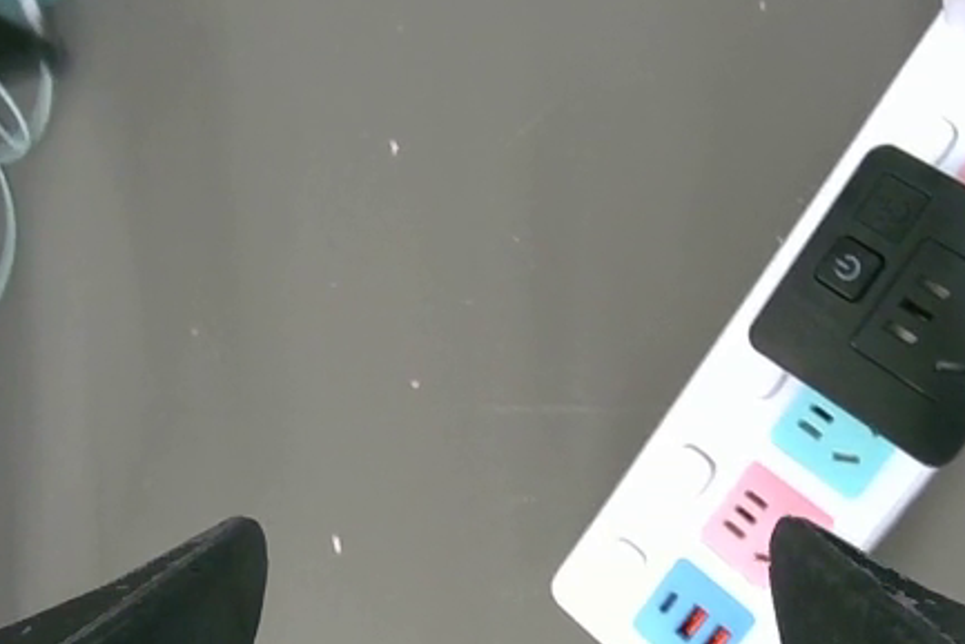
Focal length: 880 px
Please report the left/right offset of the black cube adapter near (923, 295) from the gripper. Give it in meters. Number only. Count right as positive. +0.094
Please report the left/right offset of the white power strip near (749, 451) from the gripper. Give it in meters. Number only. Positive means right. +0.073
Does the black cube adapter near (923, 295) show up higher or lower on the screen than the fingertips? higher
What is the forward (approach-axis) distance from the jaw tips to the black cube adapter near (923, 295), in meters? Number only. 0.072
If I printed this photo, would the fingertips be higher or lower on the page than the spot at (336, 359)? lower
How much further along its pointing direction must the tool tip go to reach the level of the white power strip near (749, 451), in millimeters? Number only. 94
